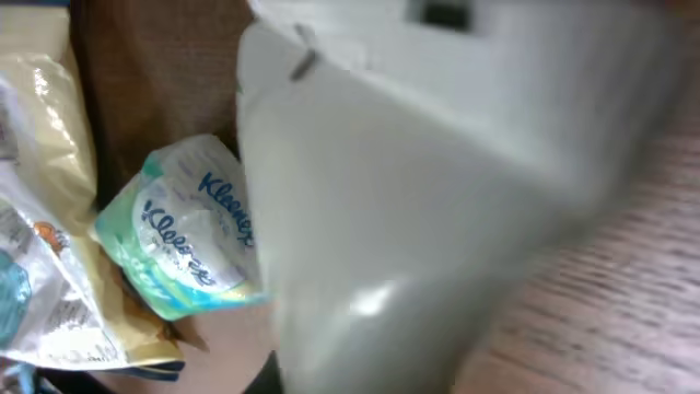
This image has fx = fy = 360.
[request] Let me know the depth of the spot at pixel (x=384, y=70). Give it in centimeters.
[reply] 7.9
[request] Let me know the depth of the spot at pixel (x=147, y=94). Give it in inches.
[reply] 5.0
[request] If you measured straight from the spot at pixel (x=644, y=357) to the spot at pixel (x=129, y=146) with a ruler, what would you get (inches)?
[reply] 7.1
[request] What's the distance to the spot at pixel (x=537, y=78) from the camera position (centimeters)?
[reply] 6.6
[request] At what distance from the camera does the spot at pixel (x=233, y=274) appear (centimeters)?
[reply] 11.0
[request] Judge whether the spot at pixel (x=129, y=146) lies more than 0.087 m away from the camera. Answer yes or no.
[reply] Yes
